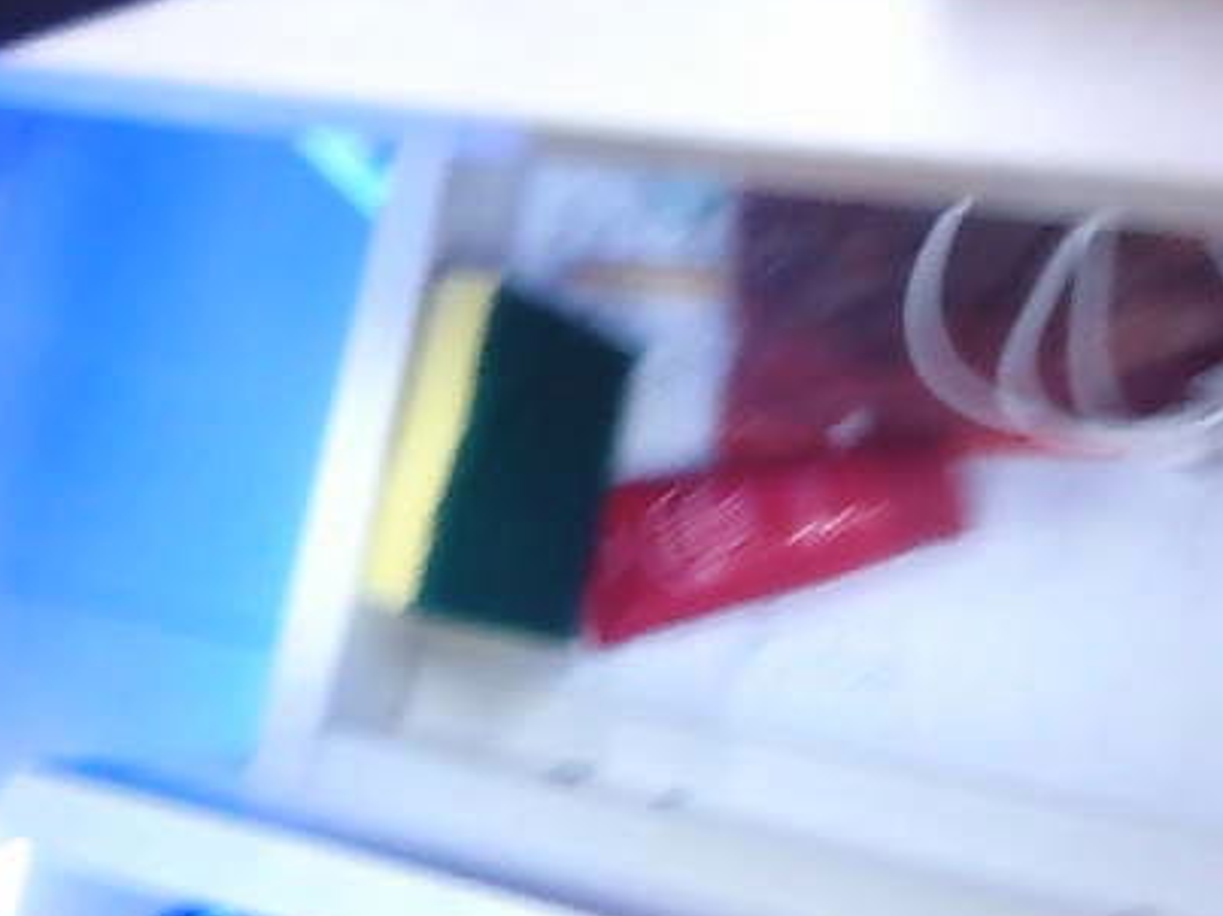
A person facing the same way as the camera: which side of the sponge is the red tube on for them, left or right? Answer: right
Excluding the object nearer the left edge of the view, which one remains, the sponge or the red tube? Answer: the red tube
